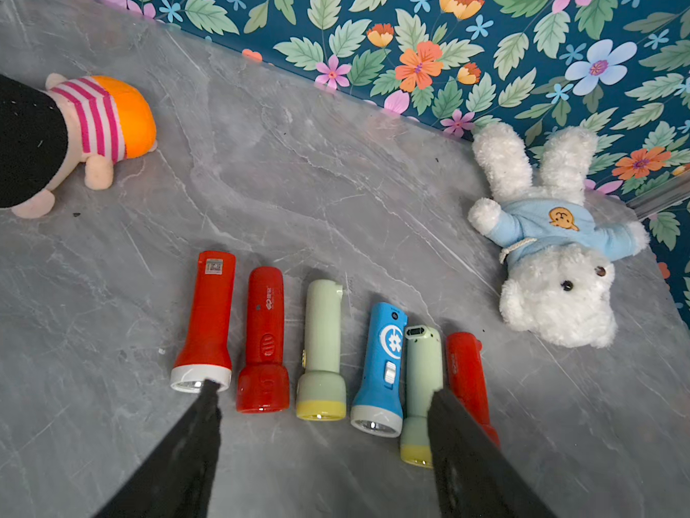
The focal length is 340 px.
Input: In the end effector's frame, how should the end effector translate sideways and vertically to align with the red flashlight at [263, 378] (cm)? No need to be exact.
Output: 6 cm to the left, 16 cm down
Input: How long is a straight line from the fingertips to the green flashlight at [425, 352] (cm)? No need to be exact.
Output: 30 cm
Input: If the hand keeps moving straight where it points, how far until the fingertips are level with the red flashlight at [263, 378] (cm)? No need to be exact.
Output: 14 cm
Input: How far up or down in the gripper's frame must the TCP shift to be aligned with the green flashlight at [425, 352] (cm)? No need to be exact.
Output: 20 cm down
